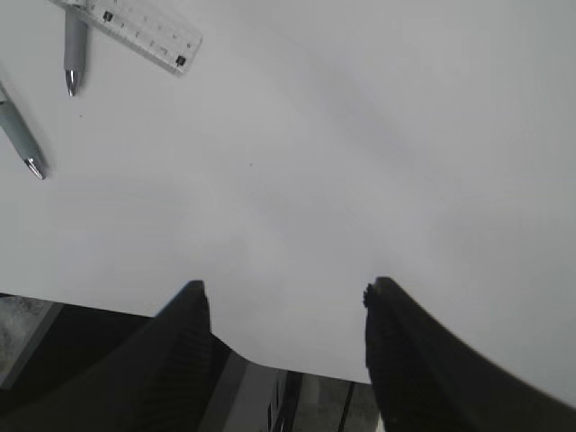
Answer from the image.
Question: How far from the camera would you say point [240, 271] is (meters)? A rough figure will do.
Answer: I'd estimate 0.31 m.

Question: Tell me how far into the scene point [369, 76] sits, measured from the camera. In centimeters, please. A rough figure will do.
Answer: Roughly 28 cm.

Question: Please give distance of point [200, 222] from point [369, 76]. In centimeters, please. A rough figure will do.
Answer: About 15 cm apart.

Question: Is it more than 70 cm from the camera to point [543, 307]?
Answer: No.

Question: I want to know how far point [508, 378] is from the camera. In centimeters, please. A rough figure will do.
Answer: Point [508, 378] sits about 7 cm away.

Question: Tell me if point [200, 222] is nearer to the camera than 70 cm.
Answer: Yes.

